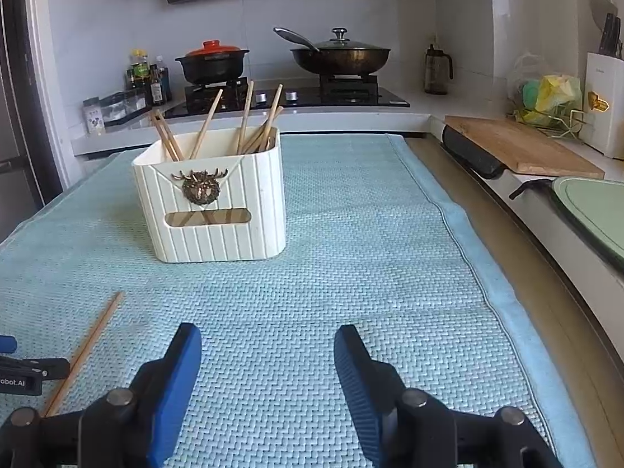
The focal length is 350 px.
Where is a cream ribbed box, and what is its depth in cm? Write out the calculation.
Pixel: (216, 211)
Endpoints: (140, 201), (283, 191)
Apparent size = sqrt((283 - 140)^2 + (201 - 191)^2) = 143 px
Actual size ≈ 15.9 cm
Depth = focal length * actual size / apparent size = 350 * 15.9 / 143 = 38.9 cm
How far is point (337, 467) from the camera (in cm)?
18.5
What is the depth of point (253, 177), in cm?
34.4
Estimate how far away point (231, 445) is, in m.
0.207
